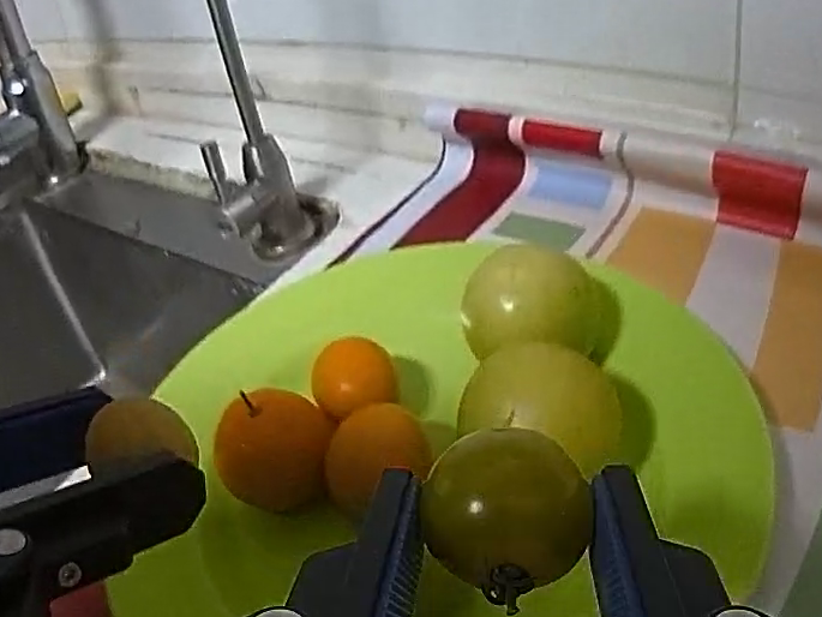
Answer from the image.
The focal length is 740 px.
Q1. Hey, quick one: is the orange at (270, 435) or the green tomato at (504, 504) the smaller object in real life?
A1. green tomato

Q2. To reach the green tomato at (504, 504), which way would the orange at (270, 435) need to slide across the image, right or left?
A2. right

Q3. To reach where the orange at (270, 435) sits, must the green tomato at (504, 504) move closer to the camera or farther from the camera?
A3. farther

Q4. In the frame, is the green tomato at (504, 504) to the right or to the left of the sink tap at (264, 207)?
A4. right

